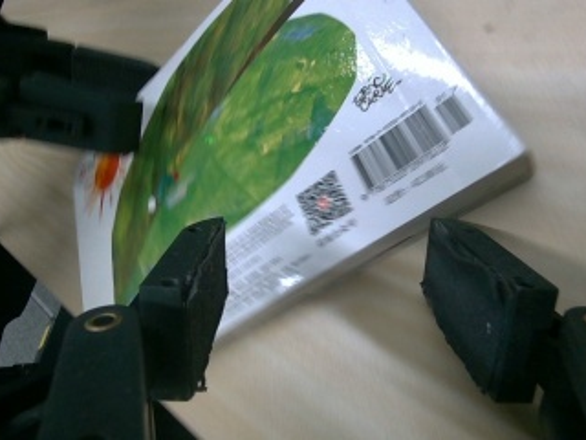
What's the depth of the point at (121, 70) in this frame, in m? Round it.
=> Looks like 0.19 metres.
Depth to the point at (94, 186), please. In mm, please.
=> 212 millimetres from the camera.
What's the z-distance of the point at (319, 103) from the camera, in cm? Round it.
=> The point at (319, 103) sits about 13 centimetres away.
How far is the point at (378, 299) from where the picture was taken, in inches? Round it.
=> Roughly 5 inches.
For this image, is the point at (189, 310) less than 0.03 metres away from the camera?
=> no
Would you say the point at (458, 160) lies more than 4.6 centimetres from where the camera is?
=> yes
